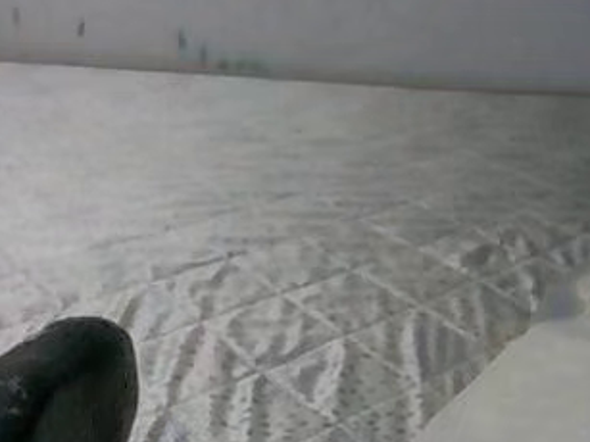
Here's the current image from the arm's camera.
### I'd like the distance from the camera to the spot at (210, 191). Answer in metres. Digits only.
1.027

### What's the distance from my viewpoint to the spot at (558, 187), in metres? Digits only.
1.061

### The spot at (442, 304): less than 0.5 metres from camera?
No.

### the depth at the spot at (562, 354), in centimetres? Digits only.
48.0

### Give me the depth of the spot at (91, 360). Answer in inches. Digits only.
3.5

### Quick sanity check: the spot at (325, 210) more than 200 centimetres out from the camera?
No.

